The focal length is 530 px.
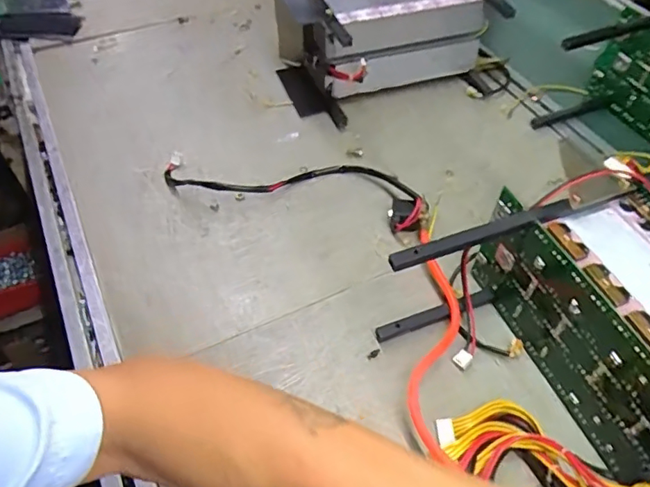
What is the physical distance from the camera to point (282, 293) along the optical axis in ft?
1.768

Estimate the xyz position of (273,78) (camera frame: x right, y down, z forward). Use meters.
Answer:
(-0.077, -0.246, 0.787)

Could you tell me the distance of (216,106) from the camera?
72.9 cm

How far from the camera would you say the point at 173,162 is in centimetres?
65.0

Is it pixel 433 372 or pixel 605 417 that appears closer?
pixel 605 417

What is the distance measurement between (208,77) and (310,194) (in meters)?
0.319

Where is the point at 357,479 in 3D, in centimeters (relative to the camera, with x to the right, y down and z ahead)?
(1.6, 11.5, 25.7)

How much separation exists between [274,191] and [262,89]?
21.4cm

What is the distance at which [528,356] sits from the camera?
49.5 cm

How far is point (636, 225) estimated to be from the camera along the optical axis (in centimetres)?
44.1

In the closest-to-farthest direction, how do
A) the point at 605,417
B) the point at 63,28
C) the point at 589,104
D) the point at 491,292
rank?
1. the point at 605,417
2. the point at 491,292
3. the point at 589,104
4. the point at 63,28

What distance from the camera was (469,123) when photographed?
0.732 metres

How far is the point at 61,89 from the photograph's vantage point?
32.64 inches

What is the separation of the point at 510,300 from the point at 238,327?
268mm

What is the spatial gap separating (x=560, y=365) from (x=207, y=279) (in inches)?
13.71

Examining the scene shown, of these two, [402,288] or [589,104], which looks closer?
[402,288]

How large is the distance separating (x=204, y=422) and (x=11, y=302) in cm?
85.1

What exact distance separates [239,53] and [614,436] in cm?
70.8

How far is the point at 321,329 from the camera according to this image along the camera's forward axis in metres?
0.515

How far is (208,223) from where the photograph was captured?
1.960 feet

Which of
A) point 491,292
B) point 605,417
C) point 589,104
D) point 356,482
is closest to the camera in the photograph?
point 356,482

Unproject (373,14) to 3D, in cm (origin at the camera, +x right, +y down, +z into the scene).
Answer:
(6.2, -28.8, 66.2)

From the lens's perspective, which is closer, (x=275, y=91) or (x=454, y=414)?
(x=454, y=414)
